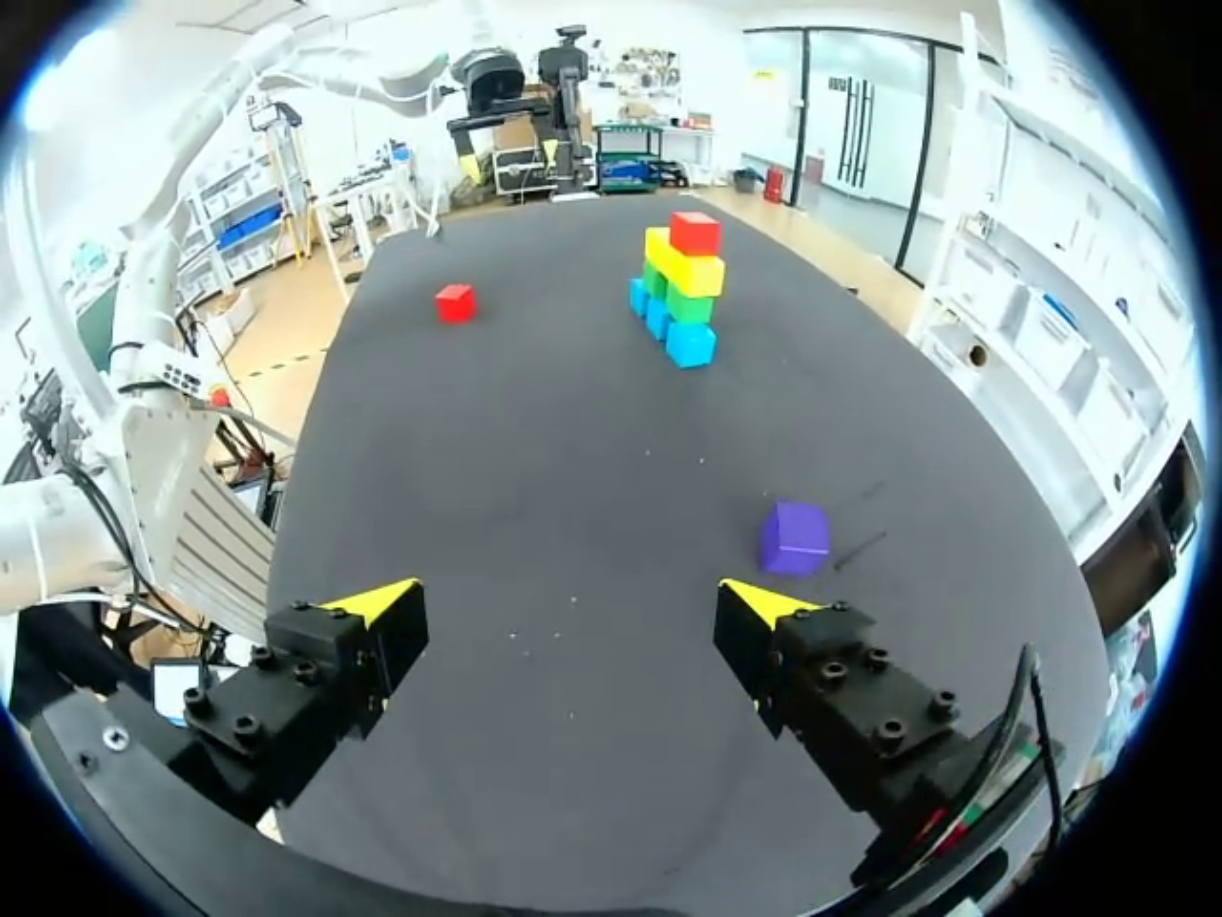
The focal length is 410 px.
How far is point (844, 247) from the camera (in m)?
2.556
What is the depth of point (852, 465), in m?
0.252
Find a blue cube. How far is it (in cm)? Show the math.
Position in the image: (690, 342)
Edge pixels: (667, 344), (715, 344)
Size in pixels = 715 - 667 = 48 px
Real size ≈ 4.0 cm
Depth = focal length × real size / size in pixels = 410 × 4.0 / 48 = 34.2 cm
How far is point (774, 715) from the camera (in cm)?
6.6
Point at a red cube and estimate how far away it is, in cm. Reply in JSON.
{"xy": [694, 230], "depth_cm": 26.9}
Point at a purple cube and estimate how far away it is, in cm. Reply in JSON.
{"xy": [795, 535], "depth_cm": 18.6}
